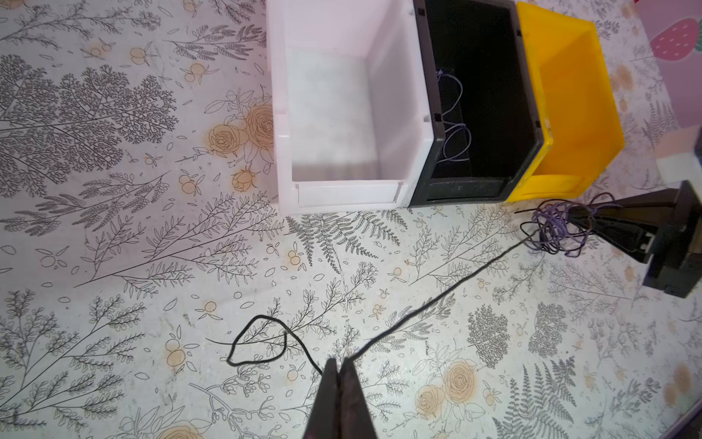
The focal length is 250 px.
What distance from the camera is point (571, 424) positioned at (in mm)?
280

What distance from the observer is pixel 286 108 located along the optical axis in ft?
0.535

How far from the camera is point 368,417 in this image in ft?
0.218

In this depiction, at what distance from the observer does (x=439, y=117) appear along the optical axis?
0.195m

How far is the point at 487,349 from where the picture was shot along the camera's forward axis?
0.265m

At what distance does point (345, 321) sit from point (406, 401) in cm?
9.3

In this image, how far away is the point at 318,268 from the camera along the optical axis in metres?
0.230

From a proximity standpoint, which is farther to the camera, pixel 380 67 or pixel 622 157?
pixel 622 157

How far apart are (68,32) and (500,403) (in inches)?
20.29

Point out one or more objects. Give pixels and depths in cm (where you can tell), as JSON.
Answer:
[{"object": "white bin", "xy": [342, 196], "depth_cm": 20.5}, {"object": "black bin", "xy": [455, 190], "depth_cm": 23.8}, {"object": "thin black cable", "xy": [437, 300]}]

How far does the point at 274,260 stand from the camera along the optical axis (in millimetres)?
221

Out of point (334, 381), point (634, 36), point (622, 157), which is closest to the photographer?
point (334, 381)

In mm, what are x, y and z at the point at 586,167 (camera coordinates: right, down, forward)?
(276, -64, 277)

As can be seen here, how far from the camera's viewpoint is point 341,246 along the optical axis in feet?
0.782

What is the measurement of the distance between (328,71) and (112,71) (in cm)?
18.8

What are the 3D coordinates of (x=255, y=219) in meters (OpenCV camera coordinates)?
(-0.079, -0.007, 0.221)

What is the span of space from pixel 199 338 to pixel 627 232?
412 mm

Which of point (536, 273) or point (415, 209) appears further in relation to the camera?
point (536, 273)
